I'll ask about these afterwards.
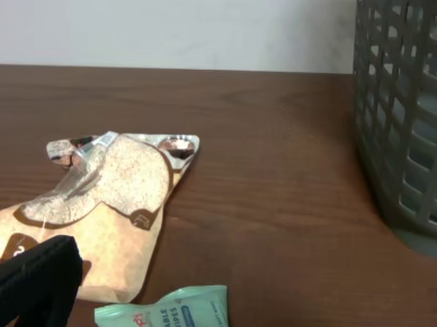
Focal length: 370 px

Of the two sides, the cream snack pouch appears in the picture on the left.
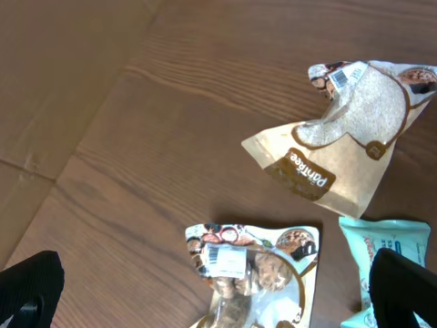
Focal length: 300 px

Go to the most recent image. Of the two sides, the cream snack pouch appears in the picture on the right.
